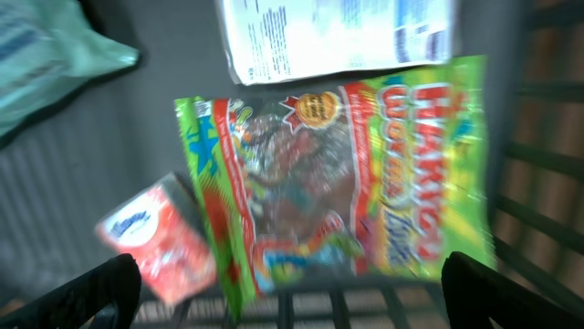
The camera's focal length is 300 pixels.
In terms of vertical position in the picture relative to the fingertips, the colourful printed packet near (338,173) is further up.
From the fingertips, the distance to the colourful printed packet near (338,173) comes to 3.4 inches.
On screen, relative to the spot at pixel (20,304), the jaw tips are higher.
